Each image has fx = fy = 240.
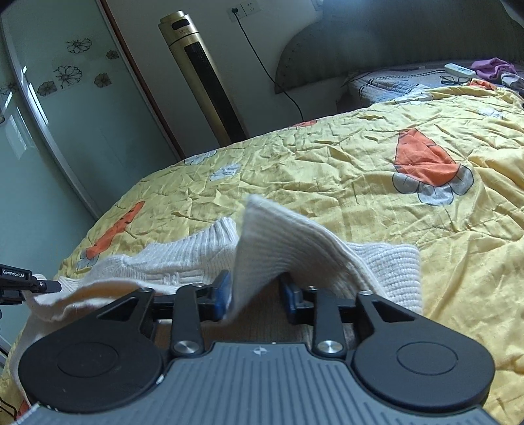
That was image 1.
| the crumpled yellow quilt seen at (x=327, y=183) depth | 30.7 centimetres |
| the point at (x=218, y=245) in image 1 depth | 25.2 centimetres |
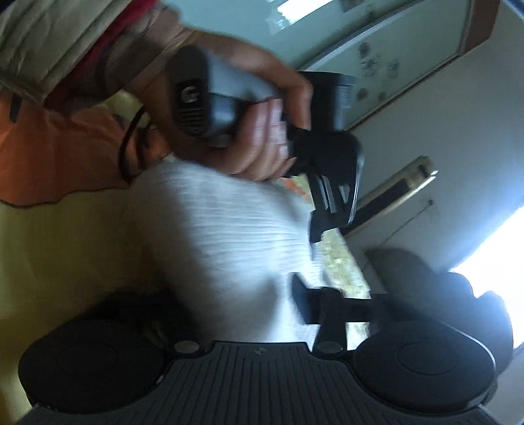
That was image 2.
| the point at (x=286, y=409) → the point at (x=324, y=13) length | 102.6 centimetres |
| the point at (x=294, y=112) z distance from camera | 15.0 centimetres |
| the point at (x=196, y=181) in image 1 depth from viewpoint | 51.5 centimetres |
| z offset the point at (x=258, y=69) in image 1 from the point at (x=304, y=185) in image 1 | 79.9 centimetres |
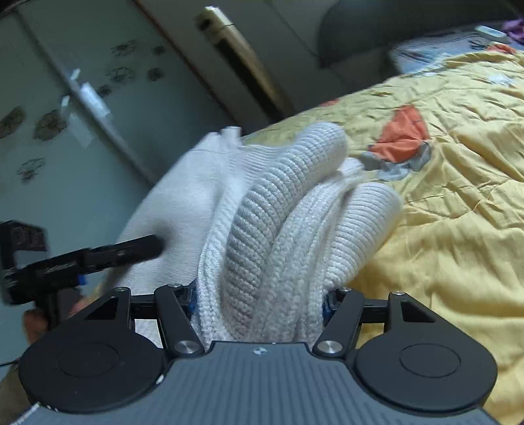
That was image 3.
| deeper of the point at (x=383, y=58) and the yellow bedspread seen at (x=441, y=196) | the point at (x=383, y=58) |
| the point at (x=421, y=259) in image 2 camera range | 129.1 centimetres |
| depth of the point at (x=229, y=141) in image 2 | 13.0 centimetres |
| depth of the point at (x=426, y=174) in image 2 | 92.1 centimetres |
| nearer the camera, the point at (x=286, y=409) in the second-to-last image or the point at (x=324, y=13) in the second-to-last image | the point at (x=286, y=409) in the second-to-last image |
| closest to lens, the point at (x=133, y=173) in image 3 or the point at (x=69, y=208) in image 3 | the point at (x=69, y=208) in image 3 |
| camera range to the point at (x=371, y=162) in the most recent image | 28.5 centimetres |
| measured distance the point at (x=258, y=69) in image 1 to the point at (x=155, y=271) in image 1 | 120.6 centimetres |
